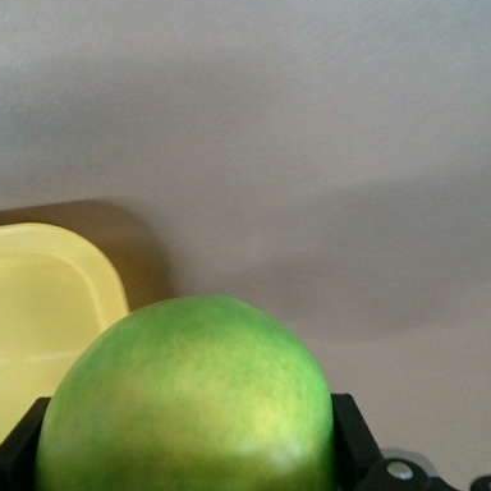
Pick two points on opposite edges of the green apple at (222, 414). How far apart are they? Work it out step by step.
Physical span ≈ 7.2 cm
Endpoints: (46, 414), (331, 414)
Apparent span = 331 - 46 = 285 px
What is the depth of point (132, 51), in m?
0.209
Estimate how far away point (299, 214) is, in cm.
23.3
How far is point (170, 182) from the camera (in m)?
0.229
